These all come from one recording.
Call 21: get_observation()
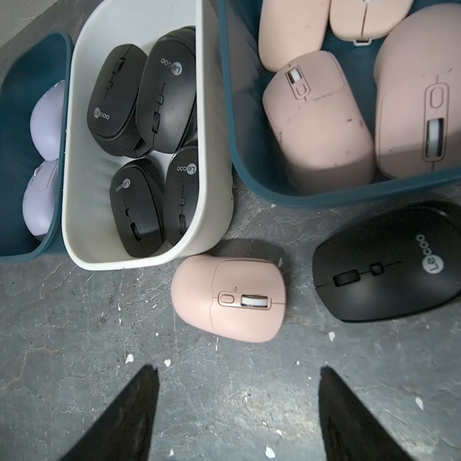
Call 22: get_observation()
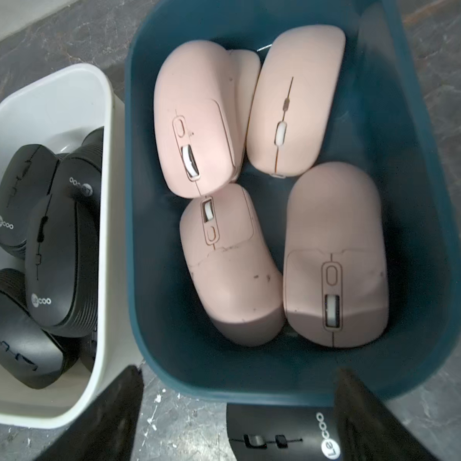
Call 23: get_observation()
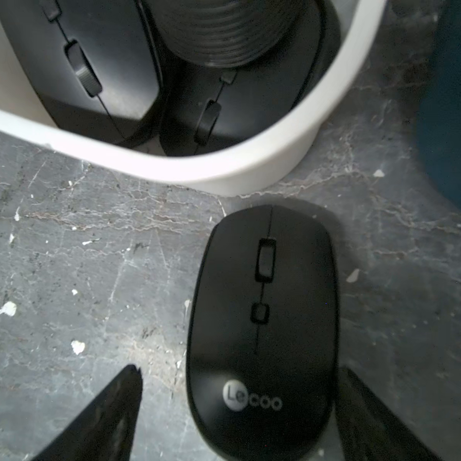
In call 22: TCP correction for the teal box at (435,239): 0.082 meters to the right and 0.036 meters up
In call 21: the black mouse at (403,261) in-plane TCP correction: 0.092 meters to the right and 0.008 meters up
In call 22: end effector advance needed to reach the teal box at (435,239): 0.034 meters
